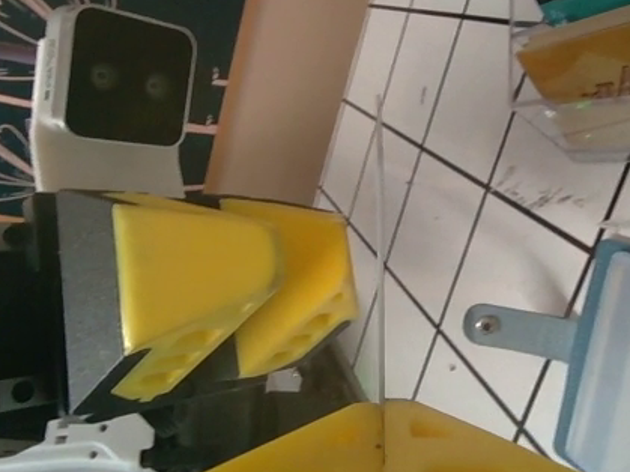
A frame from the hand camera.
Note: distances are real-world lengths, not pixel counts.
The direct distance between the spot at (318, 33) and the spot at (620, 66) works out to nineteen inches.
From the lens, the spot at (342, 226) is about six inches away.
The spot at (181, 56) has a depth from the camera of eight inches.
The spot at (212, 44) appears at a camera distance of twenty-six inches.
Checking the spot at (318, 33) against the spot at (99, 104), the farther from the camera turns out to be the spot at (318, 33).
Seen from the camera, the spot at (543, 447) lies at a depth of eleven inches.
Measured in 3D, the distance from the spot at (342, 226) to the spot at (543, 447) is eight inches.
